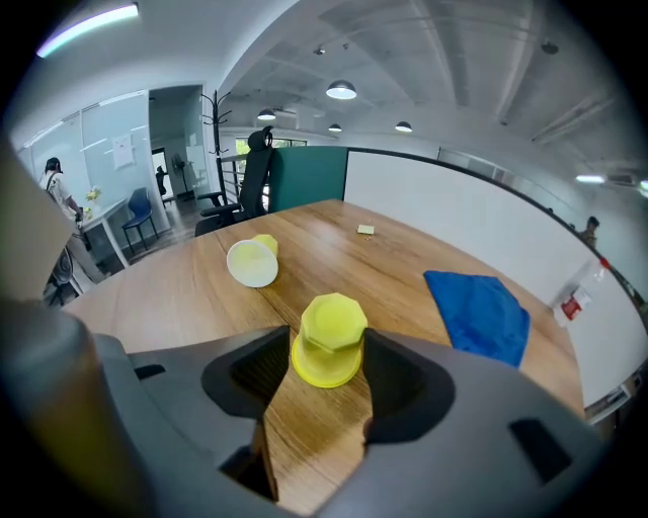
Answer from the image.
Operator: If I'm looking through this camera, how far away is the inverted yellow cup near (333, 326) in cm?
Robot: 10.0 centimeters.
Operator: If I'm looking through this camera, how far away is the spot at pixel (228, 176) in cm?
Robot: 216.3 centimeters.
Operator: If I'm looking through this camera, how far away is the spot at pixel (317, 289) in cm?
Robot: 22.5 centimeters.
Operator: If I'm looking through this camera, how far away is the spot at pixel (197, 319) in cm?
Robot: 15.9 centimeters.
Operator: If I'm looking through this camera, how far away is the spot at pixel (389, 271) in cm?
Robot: 27.2 centimeters.
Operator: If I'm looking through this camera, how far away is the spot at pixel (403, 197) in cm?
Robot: 44.5 centimeters.
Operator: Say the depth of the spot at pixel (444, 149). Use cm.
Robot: 326.0 centimeters.
